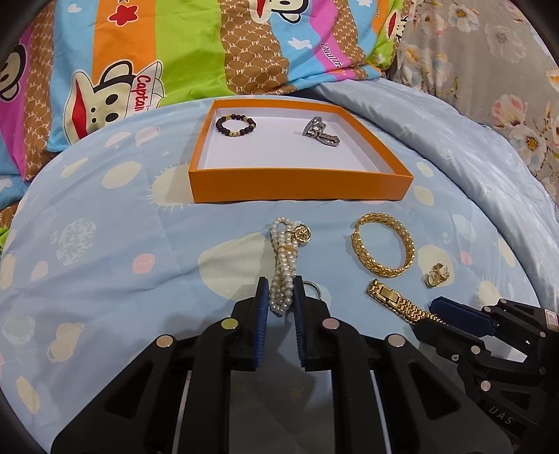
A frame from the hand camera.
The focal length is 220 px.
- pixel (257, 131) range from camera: 26.9 centimeters
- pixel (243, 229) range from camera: 15.4 centimeters
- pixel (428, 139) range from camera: 28.6 centimeters
